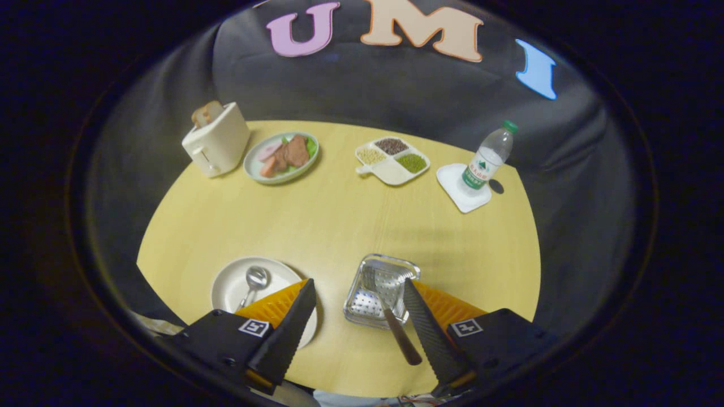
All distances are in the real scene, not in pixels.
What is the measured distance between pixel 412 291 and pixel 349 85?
612 mm

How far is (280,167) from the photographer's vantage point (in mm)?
411

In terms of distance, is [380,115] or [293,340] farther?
[380,115]

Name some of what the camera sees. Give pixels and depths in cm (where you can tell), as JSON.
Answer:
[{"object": "wire cutlery holder", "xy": [380, 289]}, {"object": "white plate", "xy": [229, 285], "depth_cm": 25.6}]

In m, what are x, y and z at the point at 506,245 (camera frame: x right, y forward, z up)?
(0.333, 0.343, -0.093)

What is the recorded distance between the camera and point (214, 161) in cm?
36.8

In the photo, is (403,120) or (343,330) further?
(403,120)

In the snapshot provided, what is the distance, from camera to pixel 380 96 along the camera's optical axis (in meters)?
0.469

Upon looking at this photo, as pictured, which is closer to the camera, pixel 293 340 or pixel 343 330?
pixel 293 340

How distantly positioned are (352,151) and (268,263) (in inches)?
15.10

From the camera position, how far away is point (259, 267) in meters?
0.285

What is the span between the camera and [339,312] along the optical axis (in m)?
0.267

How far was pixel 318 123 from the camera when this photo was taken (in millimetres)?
582

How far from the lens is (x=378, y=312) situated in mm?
262

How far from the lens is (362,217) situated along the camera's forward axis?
374 mm

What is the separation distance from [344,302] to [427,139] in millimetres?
582

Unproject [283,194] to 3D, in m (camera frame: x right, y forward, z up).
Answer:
(-0.193, 0.399, 0.043)

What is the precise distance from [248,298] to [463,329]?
352 millimetres
